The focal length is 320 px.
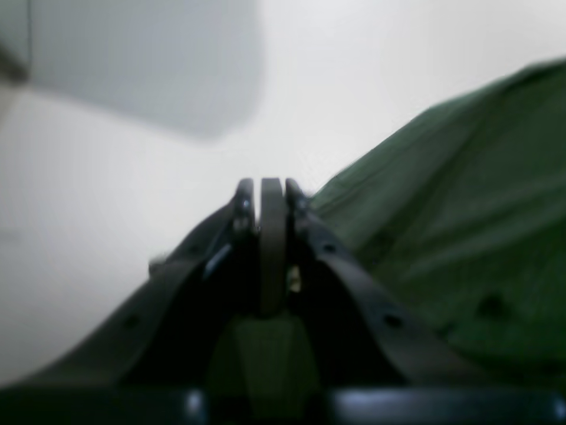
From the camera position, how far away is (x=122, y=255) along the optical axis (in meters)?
0.205

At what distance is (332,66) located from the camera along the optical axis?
0.760ft

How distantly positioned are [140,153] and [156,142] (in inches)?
0.53

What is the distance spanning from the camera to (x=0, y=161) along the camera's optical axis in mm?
218

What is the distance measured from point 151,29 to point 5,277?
0.206 metres

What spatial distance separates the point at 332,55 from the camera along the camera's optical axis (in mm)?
233

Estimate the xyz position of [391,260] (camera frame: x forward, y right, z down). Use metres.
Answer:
(0.184, 0.061, 0.027)

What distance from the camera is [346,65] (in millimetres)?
232

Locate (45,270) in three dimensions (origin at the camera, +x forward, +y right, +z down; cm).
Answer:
(20.2, -15.8, 3.9)

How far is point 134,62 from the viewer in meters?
0.235

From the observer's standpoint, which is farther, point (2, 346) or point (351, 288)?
point (2, 346)

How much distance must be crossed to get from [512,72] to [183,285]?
0.260m

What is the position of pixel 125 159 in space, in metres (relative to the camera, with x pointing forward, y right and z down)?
(0.218, -0.110, -0.037)

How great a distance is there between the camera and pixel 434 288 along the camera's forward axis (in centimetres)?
18.2

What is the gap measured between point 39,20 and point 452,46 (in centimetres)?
31.7

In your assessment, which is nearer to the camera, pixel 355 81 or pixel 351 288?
pixel 351 288

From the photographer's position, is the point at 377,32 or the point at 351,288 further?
the point at 377,32

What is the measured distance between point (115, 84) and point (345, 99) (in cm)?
16.8

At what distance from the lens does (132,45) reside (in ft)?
0.782

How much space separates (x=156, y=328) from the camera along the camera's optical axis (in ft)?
0.191

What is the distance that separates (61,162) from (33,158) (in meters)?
0.022
